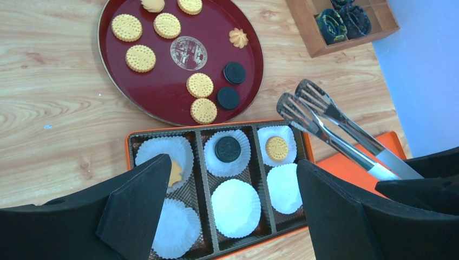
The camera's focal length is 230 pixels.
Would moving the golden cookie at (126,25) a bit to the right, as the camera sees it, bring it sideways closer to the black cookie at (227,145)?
yes
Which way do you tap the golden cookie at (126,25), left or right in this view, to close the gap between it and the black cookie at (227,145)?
right
